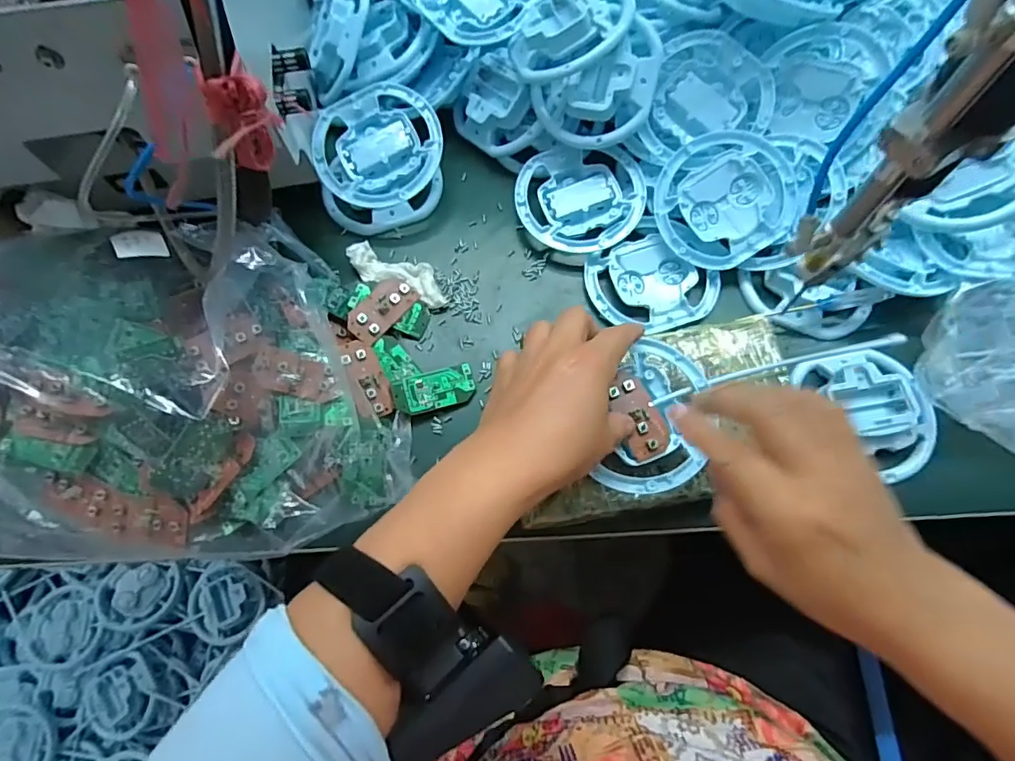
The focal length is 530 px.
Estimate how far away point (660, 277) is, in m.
0.424
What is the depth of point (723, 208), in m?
0.415
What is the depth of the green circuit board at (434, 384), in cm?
40.4
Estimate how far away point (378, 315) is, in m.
0.411
